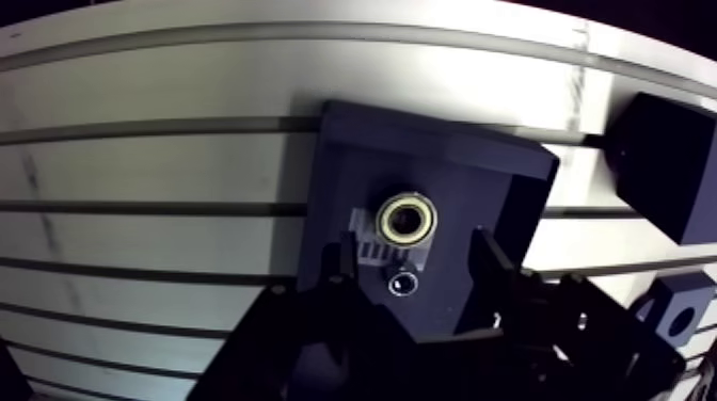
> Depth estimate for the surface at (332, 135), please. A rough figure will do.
I'd say 0.18 m.
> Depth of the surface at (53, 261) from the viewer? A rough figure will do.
The depth is 0.25 m.
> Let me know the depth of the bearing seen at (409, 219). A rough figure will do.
Looks like 0.23 m.
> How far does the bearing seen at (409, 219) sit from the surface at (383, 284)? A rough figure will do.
That's roughly 0.05 m.
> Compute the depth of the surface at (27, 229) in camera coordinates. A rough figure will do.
Roughly 0.23 m.
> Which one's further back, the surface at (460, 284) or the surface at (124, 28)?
I think the surface at (460, 284).
